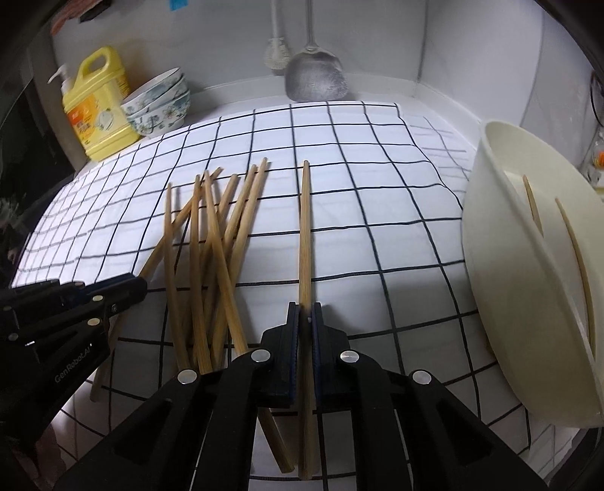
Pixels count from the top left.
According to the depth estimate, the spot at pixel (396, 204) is 17.2 centimetres from the camera.
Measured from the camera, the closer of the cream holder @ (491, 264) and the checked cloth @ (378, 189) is the cream holder.
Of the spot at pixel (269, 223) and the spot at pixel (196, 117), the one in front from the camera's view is the spot at pixel (269, 223).
